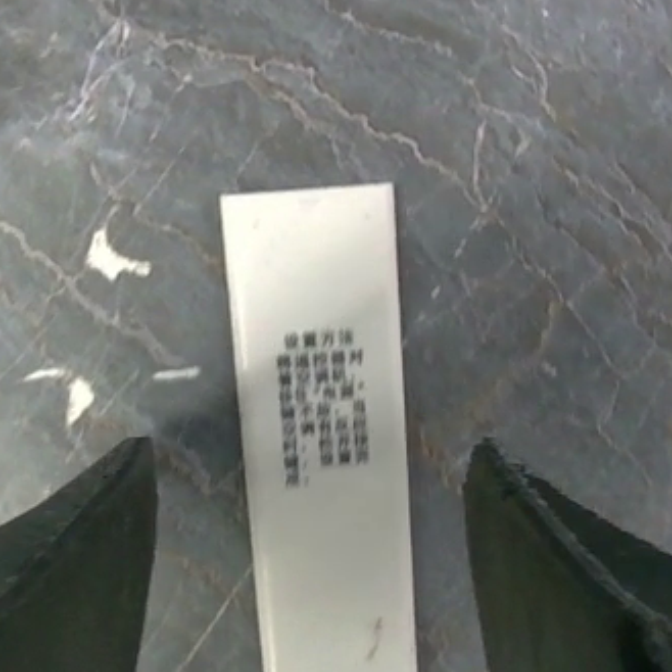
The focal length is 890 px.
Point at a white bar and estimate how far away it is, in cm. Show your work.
Location: (309, 240)
Opposite edges: (251, 523), (408, 512)
Apparent size = √((408 - 251)² + (523 - 512)²) = 157 px
Physical size ≈ 2.8 cm
Distance from the camera = focal length × physical size / apparent size = 890 × 2.8 / 157 = 15.9 cm
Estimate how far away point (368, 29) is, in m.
0.146
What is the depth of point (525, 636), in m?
0.106
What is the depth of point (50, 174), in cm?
14.5
